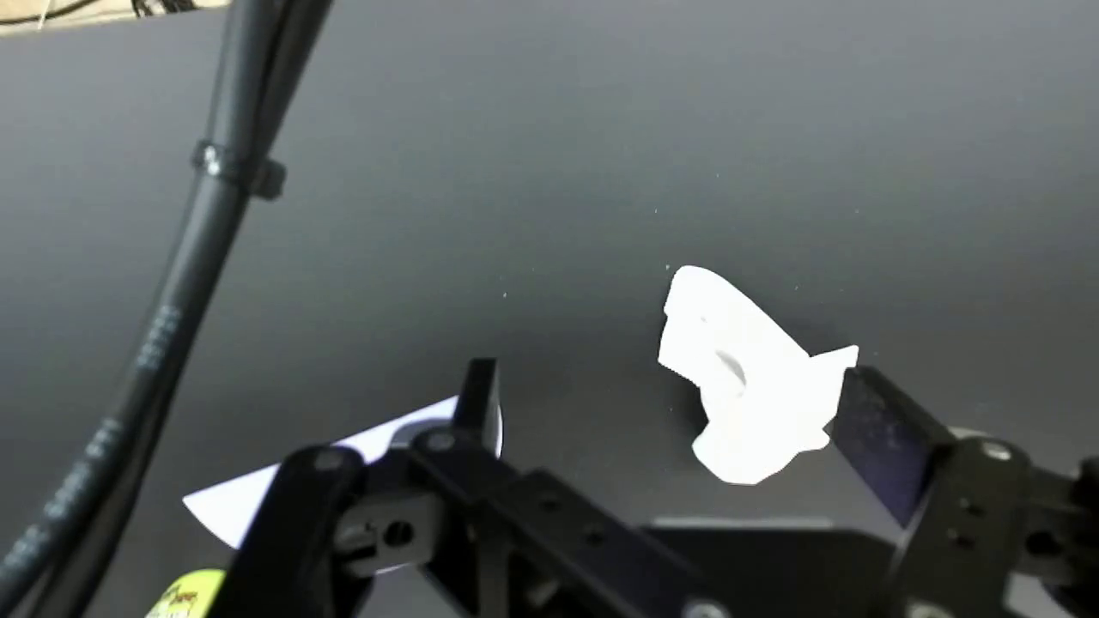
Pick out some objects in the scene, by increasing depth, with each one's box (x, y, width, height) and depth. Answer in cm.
- white paper piece: [658, 266, 200, 219], 45.7 cm
- white paper piece: [183, 397, 320, 151], 49.8 cm

